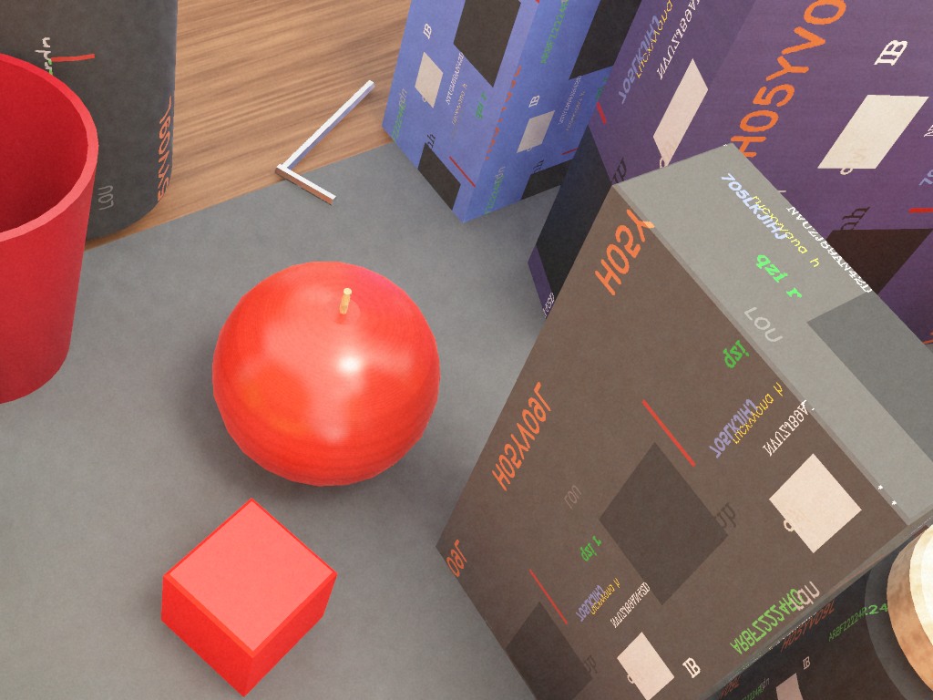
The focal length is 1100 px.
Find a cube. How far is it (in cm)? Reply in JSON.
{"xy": [246, 595], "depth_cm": 32.7}
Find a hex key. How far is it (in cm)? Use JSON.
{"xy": [314, 140], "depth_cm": 49.1}
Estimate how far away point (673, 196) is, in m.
0.248
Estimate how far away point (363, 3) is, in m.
0.563
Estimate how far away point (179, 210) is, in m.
0.455
